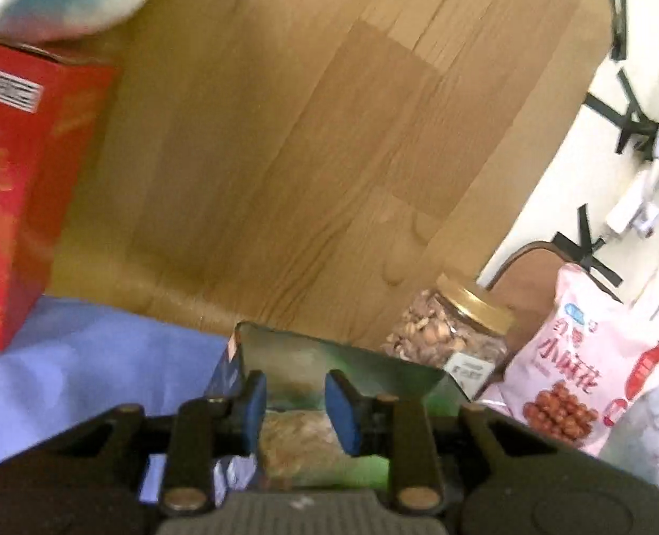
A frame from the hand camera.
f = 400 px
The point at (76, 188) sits 11.0 in from the camera.
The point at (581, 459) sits 2.4 in from the camera.
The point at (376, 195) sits 14.1 in from the camera.
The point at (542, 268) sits 17.3 in from the camera.
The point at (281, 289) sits 15.3 in from the camera.
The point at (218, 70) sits 10.7 in from the camera.
